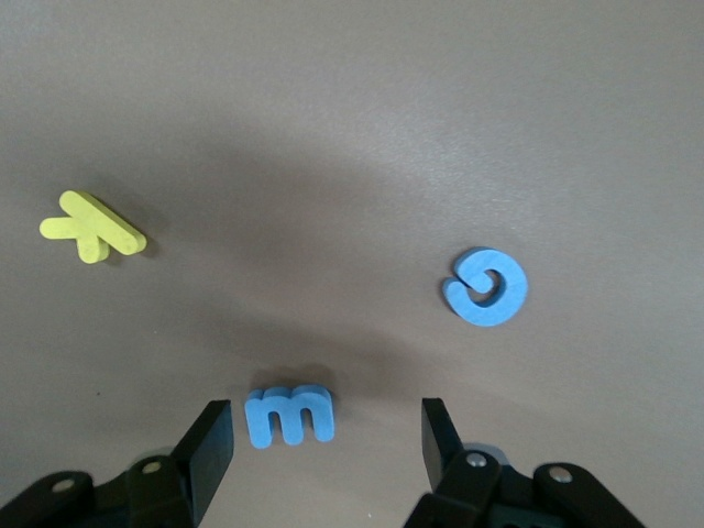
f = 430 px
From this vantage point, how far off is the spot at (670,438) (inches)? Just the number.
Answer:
7.6
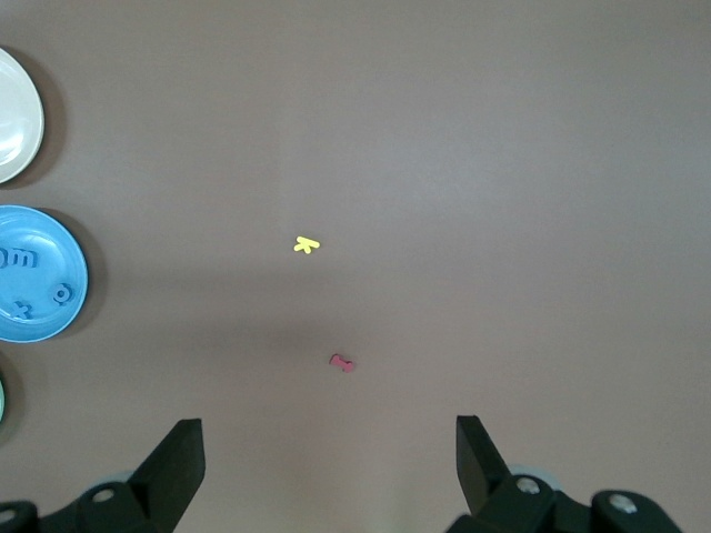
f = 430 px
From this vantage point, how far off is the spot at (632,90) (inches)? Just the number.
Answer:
23.6
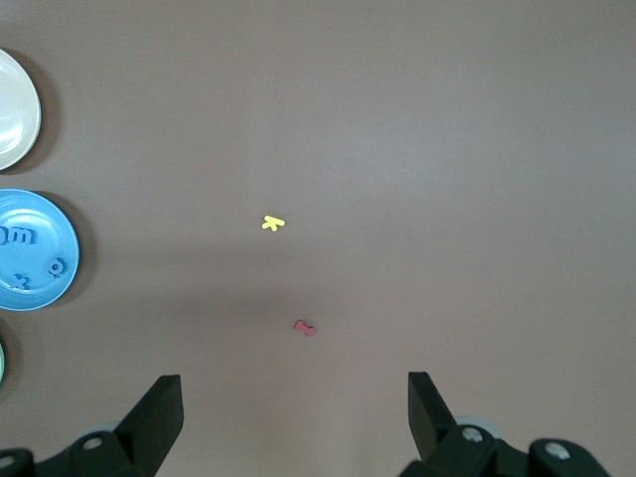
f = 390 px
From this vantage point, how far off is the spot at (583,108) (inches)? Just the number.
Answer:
24.1
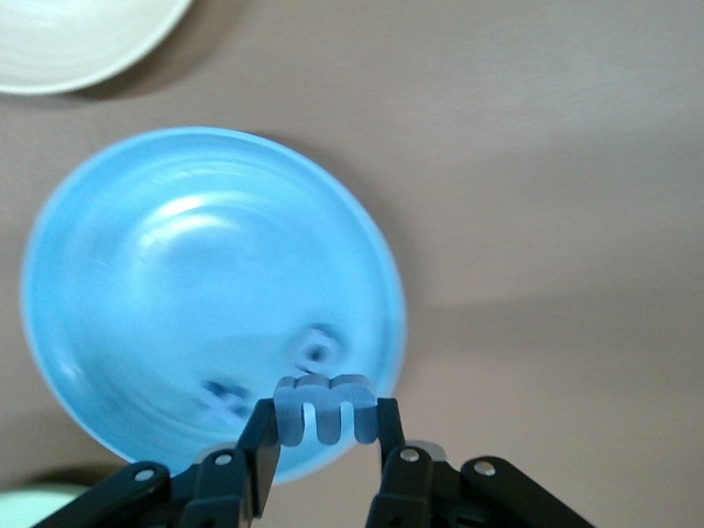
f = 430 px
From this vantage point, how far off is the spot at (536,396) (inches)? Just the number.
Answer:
10.1
